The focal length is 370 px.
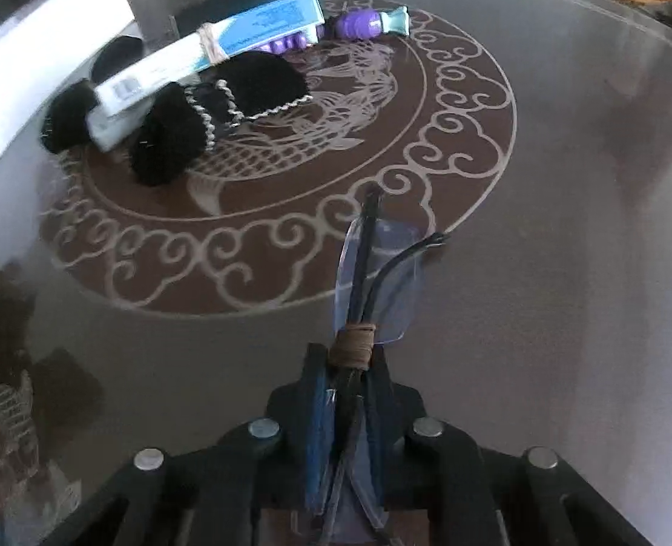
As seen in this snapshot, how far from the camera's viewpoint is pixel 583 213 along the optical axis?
14.1 cm

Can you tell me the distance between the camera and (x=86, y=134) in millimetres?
217

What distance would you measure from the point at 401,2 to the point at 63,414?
36.7 centimetres

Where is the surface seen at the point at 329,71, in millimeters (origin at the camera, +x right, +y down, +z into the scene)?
(-4, -125, 208)

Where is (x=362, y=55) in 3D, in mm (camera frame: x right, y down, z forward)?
(17, -140, 213)

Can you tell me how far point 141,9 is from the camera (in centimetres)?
36.5

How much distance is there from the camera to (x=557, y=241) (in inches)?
5.40

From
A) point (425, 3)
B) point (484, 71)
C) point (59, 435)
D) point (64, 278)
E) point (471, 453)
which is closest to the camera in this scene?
point (471, 453)

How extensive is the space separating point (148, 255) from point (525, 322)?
0.16 m

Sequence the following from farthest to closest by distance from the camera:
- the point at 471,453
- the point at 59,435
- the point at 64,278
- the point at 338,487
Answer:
1. the point at 64,278
2. the point at 59,435
3. the point at 338,487
4. the point at 471,453

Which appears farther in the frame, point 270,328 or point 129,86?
point 129,86

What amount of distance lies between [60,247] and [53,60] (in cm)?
27.0

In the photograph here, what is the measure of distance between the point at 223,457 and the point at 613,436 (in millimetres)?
129

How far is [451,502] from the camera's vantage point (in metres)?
0.06

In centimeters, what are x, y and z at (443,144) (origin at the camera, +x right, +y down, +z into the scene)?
(5.2, -6.1, 16.8)

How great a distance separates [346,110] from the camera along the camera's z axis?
187 mm

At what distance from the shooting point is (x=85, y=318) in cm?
14.7

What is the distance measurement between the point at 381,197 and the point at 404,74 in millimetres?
99

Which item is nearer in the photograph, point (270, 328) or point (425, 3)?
point (270, 328)

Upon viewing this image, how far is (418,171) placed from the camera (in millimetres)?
161

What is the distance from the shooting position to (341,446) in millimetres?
100

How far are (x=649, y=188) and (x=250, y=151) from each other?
215 millimetres

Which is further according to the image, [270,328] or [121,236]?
[121,236]
